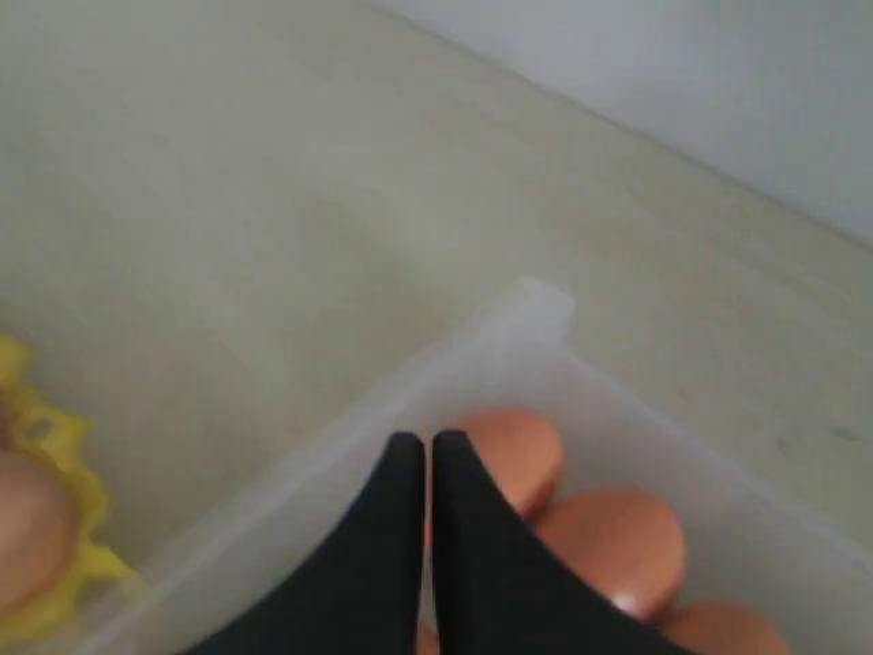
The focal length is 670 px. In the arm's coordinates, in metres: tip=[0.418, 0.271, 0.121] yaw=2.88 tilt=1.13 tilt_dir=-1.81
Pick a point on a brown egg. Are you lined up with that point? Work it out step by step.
Brown egg: pixel (614, 535)
Going straight down, the gripper lands: below the picture
Gap right in the picture ≈ 0.053 m
Gap up in the picture ≈ 0.028 m
Picture right, in the arm's axes = (cos(yaw), sin(yaw)) = (cos(2.88), sin(2.88)) = (-0.966, 0.259)
Picture up, in the arm's axes = (-sin(yaw), cos(yaw)) = (-0.259, -0.966)
Move = gap right × picture right + gap up × picture up = 0.053 × (-0.966, 0.259) + 0.028 × (-0.259, -0.966) = (-0.058, -0.013) m
Target = tip + move = (0.418, 0.271) + (-0.058, -0.013) = (0.360, 0.258) m
Distance to move = √((-0.058)² + (-0.013)²) = 0.059 m
Lined up (within 0.02 m)? 0.059 ≥ 0.02, so no
